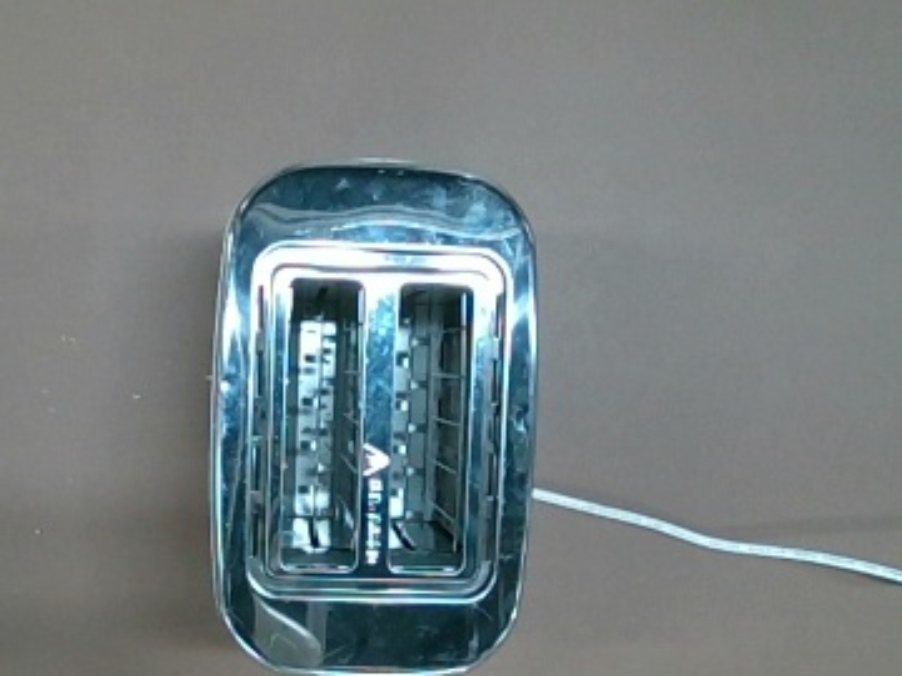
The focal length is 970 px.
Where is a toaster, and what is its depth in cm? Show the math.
Position in the image: (377, 429)
Edge pixels: (211, 416), (534, 425)
Apparent span = √((534 − 211)² + (425 − 416)²) = 323 px
Physical span ≈ 15.4 cm
Distance = focal length × physical span / apparent span = 970 × 15.4 / 323 = 46.2 cm
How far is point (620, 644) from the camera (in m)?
0.663
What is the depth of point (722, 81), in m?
0.642
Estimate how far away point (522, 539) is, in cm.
47.3
